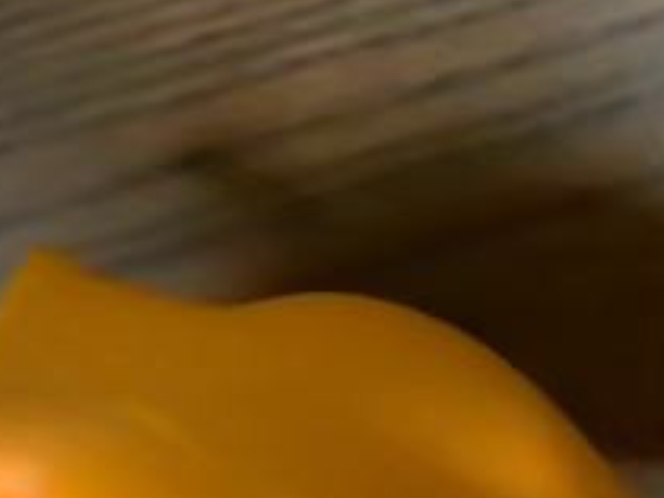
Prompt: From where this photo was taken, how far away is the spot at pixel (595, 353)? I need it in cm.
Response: 13.1 cm.

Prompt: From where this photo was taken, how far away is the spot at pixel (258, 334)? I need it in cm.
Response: 9.8 cm.

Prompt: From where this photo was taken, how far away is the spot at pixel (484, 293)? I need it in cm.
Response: 12.9 cm.

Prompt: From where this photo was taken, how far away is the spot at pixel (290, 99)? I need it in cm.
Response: 12.2 cm.

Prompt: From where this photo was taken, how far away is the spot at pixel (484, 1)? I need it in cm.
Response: 11.6 cm.

